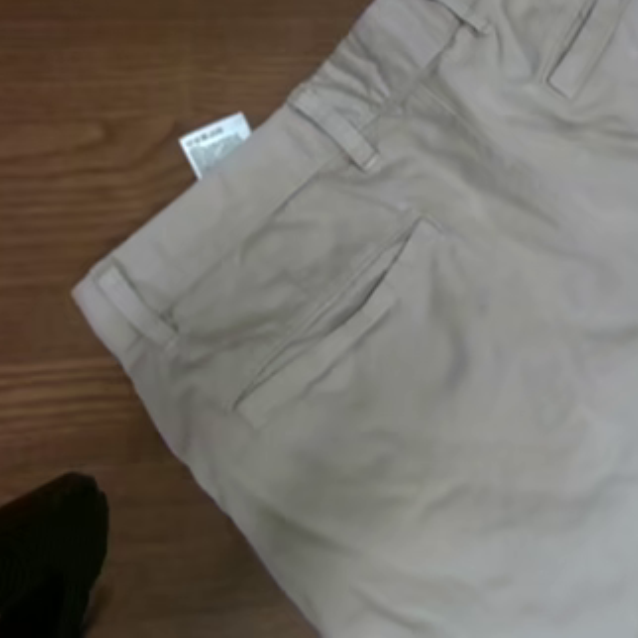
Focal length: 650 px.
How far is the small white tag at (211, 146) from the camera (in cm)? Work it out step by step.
True size ≈ 3.7 cm
Opposite edges: (188, 159), (249, 126)
Apparent size = sqrt((249 - 188)^2 + (159 - 126)^2) = 69 px
Distance from the camera = focal length * true size / apparent size = 650 * 3.7 / 69 = 34.9 cm
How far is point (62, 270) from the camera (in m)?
0.332
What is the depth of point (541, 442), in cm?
36.3
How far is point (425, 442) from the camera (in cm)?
35.3
